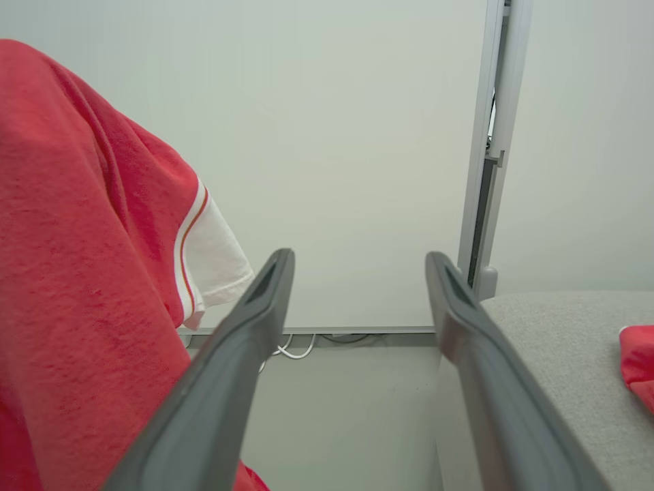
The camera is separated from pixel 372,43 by 0.571 meters.
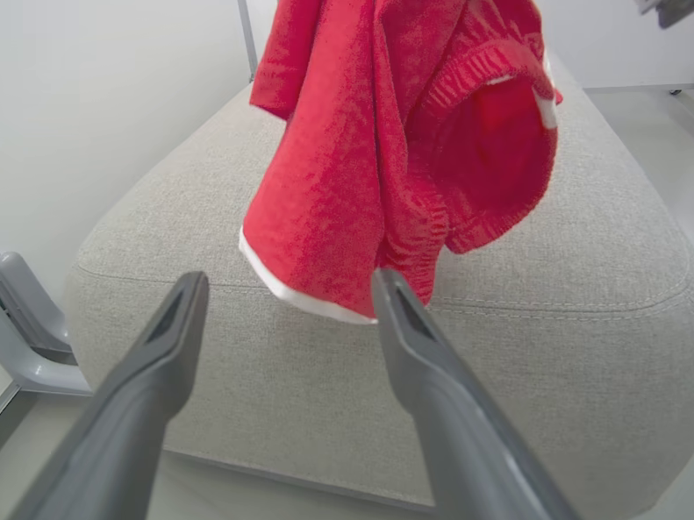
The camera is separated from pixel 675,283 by 0.288 meters.
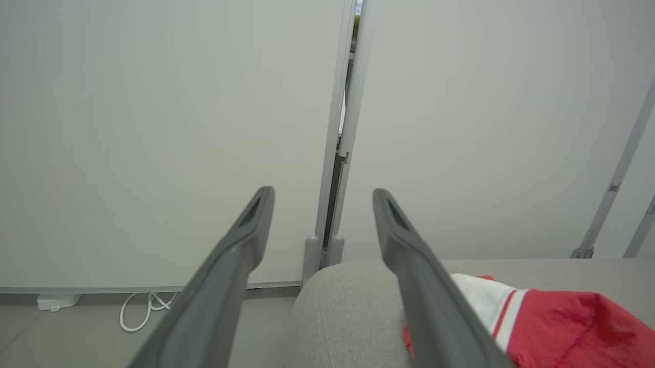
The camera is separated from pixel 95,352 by 0.565 meters.
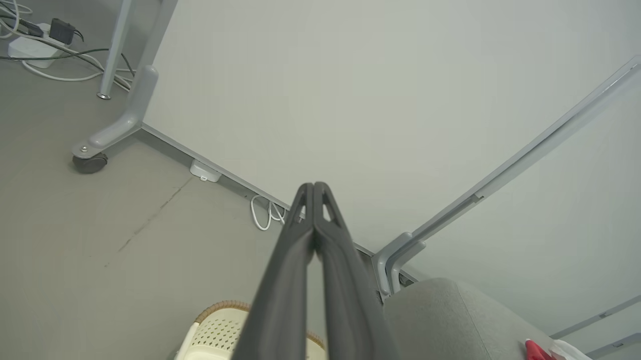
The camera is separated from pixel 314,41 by 0.583 meters.
